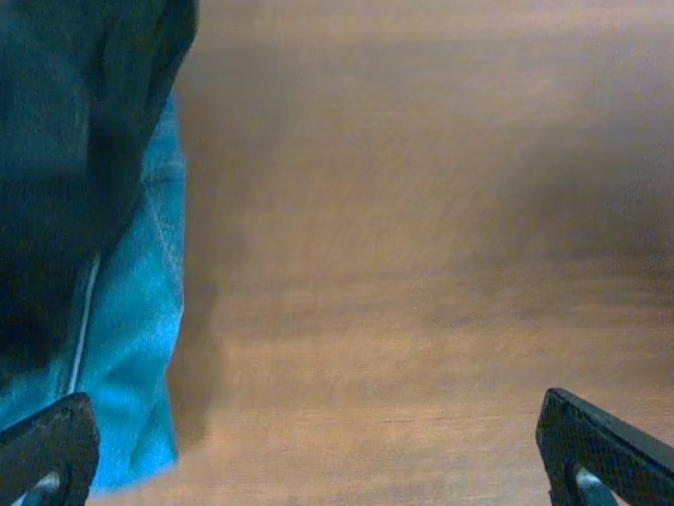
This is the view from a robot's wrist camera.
How far does the arm still need to advance before the fingertips are even with the black fabric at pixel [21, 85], in centimeters? Return JSON. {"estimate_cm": 13.6}
In the image, to point at the black fabric, up or down for the end effector? Return JSON. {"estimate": "up"}
Say whether the arm needs to shift left or right to align with the black fabric. Return JSON. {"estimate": "left"}
